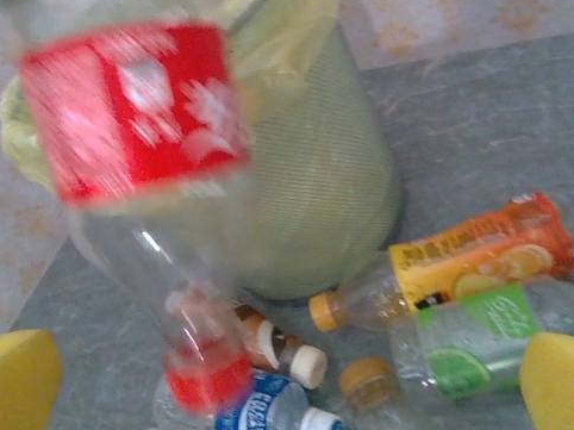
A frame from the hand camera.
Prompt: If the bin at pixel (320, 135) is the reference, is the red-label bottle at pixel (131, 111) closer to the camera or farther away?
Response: closer

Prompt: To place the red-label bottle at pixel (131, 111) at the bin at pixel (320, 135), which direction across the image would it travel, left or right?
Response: right

